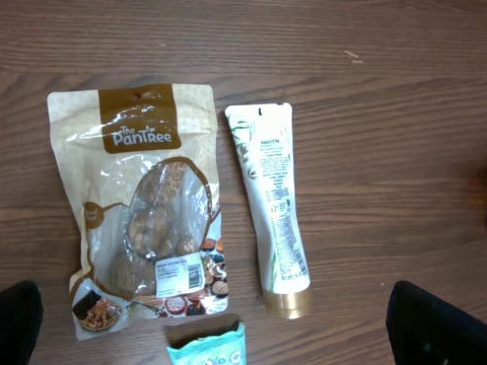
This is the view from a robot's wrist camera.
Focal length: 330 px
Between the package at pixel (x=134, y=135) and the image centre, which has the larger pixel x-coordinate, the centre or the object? The centre.
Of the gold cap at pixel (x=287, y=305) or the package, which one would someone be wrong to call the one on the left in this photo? The gold cap.
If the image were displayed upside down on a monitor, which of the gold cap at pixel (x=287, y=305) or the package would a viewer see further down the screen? The package.
